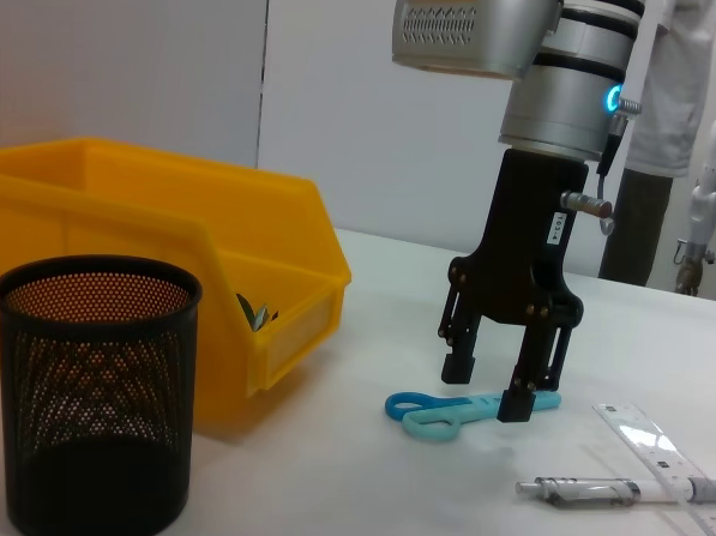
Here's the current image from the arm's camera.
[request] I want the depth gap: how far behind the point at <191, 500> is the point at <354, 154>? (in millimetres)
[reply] 471 millimeters.
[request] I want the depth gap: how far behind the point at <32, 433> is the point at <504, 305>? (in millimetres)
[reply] 91 millimeters.
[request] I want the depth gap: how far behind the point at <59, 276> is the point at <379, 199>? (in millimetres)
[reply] 489 millimeters.
